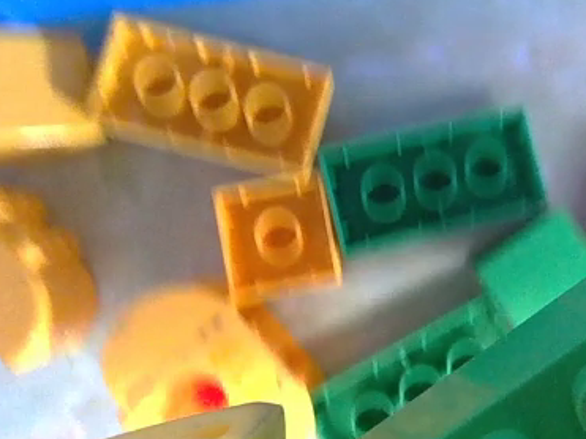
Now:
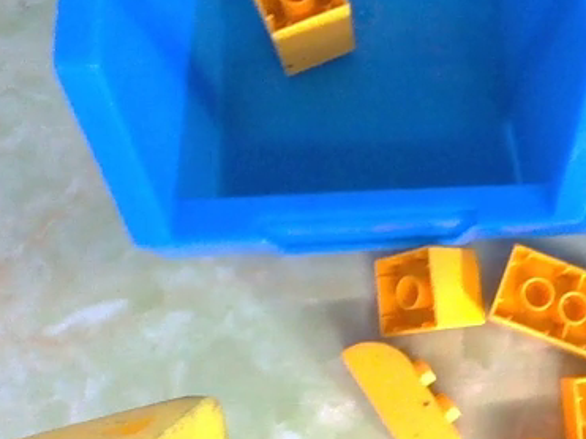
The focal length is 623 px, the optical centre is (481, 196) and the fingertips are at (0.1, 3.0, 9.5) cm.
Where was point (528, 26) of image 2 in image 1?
out of view
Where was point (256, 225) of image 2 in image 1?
out of view
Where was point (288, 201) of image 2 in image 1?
out of view
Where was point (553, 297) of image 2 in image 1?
[180, 82]
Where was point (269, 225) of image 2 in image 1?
out of view
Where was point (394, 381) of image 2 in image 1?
out of view
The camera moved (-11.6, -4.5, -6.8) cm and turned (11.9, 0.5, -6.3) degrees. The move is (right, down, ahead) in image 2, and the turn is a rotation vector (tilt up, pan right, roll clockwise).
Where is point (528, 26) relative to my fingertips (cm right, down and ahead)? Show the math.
Same point in image 1: out of view, so can't triangulate
Depth by eye ≈ 24.7 cm
Right of the camera = (x − centre x) × depth ÷ focal length = (528 − 481) × 24.7 ÷ 623 = 1.9 cm
Down from the camera = (y − centre y) × depth ÷ focal length = (26 − 196) × 24.7 ÷ 623 = -6.7 cm
Offset = (right, down, depth) − fingertips = (1.9, -6.7, 24.7) − (0.1, 3.0, 9.5) = (1.8, -9.7, 15.2) cm
Between the fingers? no
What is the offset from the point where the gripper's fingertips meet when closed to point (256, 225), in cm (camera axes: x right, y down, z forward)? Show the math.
Same point in image 1: out of view, so can't triangulate
Depth by eye ≈ 20.6 cm
Right of the camera = (x − centre x) × depth ÷ focal length = (256 − 481) × 20.6 ÷ 623 = -7.4 cm
Down from the camera = (y − centre y) × depth ÷ focal length = (225 − 196) × 20.6 ÷ 623 = 1.0 cm
Offset = (right, down, depth) − fingertips = (-7.4, 1.0, 20.6) − (0.1, 3.0, 9.5) = (-7.5, -2.0, 11.1) cm
Between the fingers? no
